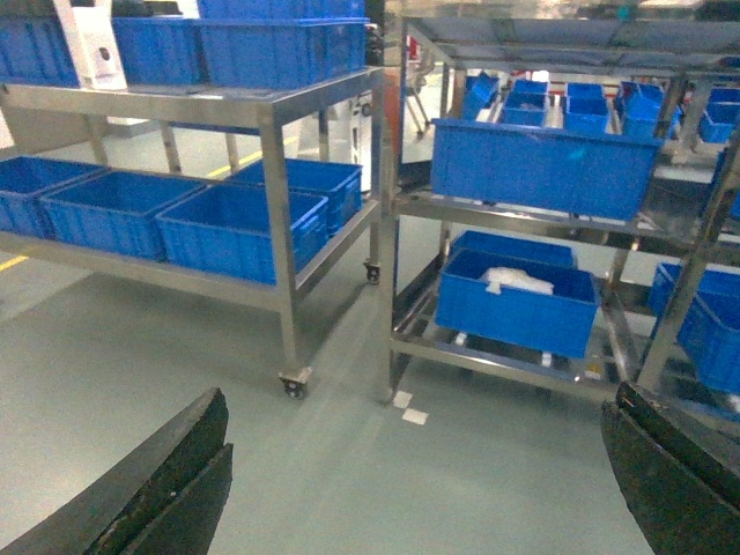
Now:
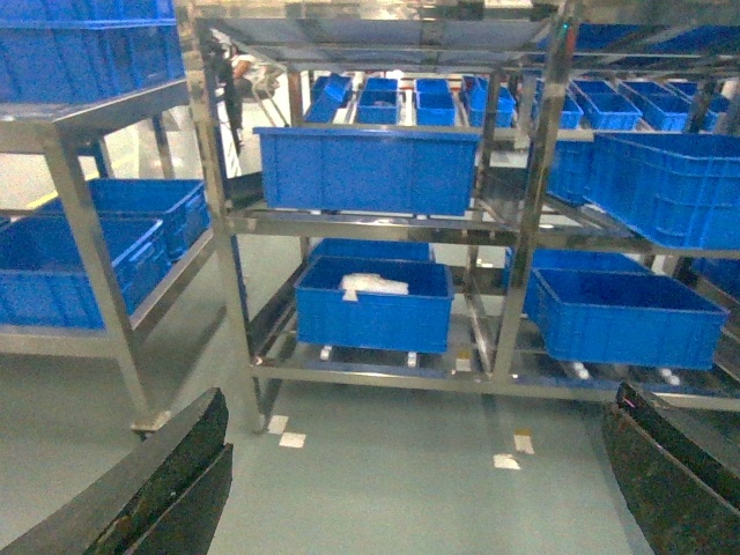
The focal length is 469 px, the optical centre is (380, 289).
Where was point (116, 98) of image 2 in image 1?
[312, 86]
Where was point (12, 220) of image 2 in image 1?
[207, 186]
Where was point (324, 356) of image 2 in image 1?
[458, 342]
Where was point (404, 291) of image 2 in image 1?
[548, 292]
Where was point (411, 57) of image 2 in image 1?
[590, 58]
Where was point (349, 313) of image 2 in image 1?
[490, 305]
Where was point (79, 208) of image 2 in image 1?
[277, 179]
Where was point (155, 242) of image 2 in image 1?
[320, 216]
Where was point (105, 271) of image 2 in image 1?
[286, 234]
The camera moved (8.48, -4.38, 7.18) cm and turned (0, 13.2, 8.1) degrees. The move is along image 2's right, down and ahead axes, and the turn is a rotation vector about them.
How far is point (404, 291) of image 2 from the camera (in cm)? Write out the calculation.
Match in image 1: (548, 292)
Lens distortion: small
With the camera's turn undone = (548, 292) rotated by (0, -13.2, -8.1) degrees = (433, 277)
Disparity in x = 433 - 404 = 29 px
Pixels from centre = 433 - 380 = 53 px
Depth = (focal length * move right - pixels from centre * move ahead) / disparity = (469 * 8.48 - 53 * 7.18) / 29 = (3977.12 - 380.54) / 29 = 3596.58 / 29 = 124.0 cm
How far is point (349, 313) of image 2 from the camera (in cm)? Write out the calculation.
Match in image 1: (490, 305)
Lens distortion: small
With the camera's turn undone = (490, 305) rotated by (0, -13.2, -8.1) degrees = (381, 297)
Disparity in x = 381 - 349 = 32 px
Pixels from centre = 381 - 380 = 1 px
Depth = (focal length * move right - pixels from centre * move ahead) / disparity = (469 * 8.48 - 1 * 7.18) / 32 = (3977.12 - 7.18) / 32 = 3969.94 / 32 = 124.1 cm
